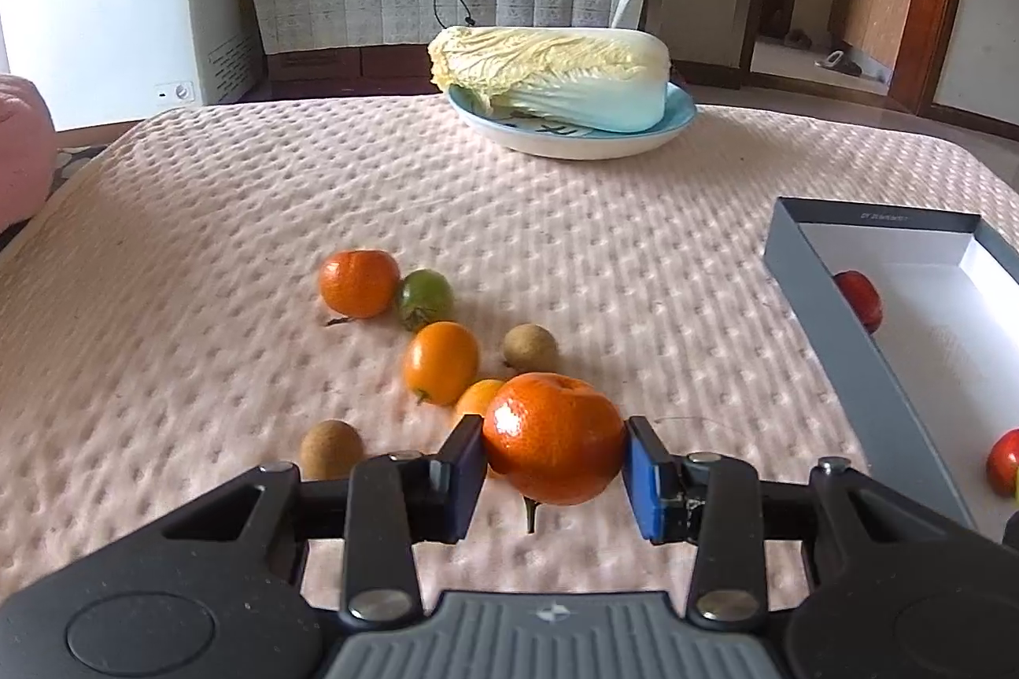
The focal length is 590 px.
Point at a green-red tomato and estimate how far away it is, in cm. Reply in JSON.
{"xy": [426, 298], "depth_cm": 26.2}
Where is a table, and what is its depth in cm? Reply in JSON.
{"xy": [202, 239], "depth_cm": 31.8}
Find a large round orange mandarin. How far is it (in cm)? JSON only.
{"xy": [554, 437], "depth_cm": 13.0}
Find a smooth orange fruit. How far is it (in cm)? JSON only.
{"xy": [439, 362], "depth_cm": 22.6}
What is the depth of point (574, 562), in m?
0.19
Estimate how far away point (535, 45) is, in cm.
42.4
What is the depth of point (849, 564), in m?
0.06
